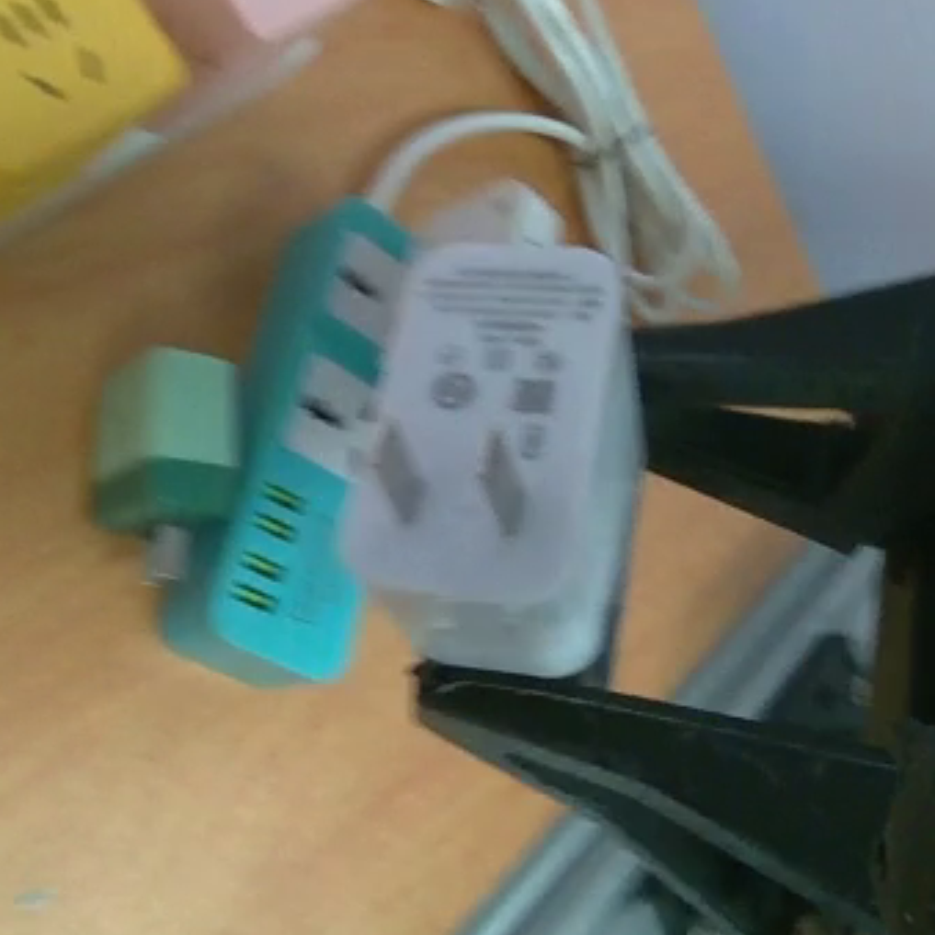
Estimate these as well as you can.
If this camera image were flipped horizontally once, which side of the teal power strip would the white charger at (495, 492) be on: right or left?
left
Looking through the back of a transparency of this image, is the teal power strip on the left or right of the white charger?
right
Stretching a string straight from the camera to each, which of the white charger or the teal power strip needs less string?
the white charger
